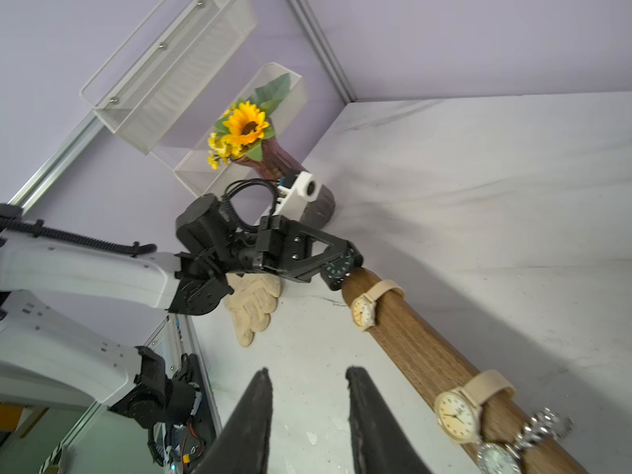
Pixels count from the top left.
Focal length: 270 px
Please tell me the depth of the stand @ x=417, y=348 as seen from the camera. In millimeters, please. Maybe 258 millimetres.
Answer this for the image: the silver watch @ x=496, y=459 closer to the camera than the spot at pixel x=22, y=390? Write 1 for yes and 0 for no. 1
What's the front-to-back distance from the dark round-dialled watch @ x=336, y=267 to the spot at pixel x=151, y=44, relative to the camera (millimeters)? 175 millimetres behind.
